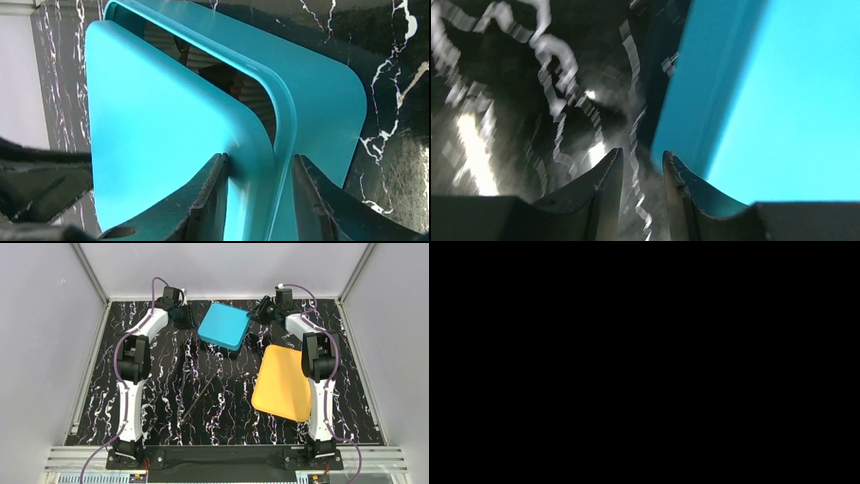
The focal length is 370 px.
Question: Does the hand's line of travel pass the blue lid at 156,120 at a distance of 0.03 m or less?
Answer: Nope.

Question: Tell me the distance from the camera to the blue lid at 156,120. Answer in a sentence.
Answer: The blue lid at 156,120 is at a depth of 0.197 m.

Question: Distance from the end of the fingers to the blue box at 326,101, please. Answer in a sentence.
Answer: From the fingertips, the distance to the blue box at 326,101 comes to 0.039 m.

